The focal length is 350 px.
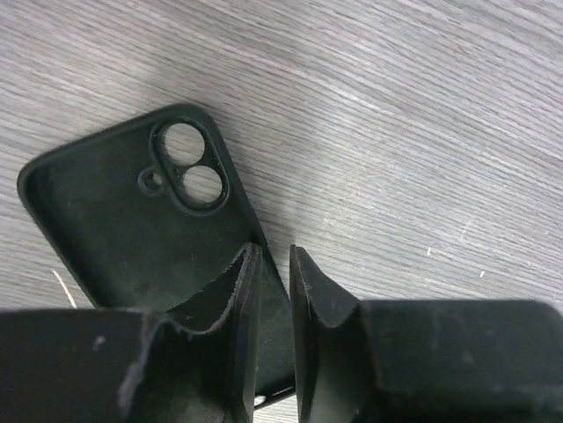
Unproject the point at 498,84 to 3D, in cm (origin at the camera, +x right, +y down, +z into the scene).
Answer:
(8.7, -5.2, 13.8)

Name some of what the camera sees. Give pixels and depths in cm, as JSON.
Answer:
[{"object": "phone case", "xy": [114, 229], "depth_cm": 14.1}, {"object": "table", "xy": [422, 132], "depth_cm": 14.2}]

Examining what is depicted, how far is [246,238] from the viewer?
0.150m

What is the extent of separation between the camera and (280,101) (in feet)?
0.433

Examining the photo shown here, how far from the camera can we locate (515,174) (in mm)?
154

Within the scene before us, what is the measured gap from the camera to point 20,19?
0.373 feet

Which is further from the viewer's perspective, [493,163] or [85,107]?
[493,163]

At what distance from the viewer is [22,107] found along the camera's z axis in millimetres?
124

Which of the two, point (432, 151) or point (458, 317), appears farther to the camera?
point (432, 151)

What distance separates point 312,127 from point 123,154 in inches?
2.90

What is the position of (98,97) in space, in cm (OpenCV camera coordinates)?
(-6.7, -4.2, 12.5)

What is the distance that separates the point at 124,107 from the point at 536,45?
0.524ft

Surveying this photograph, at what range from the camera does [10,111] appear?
4.87 inches

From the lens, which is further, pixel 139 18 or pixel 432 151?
pixel 432 151

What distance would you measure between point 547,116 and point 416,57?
0.215 ft

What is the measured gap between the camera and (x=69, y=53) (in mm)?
119

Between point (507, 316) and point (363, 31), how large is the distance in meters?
0.120

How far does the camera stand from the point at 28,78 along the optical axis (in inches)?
4.74
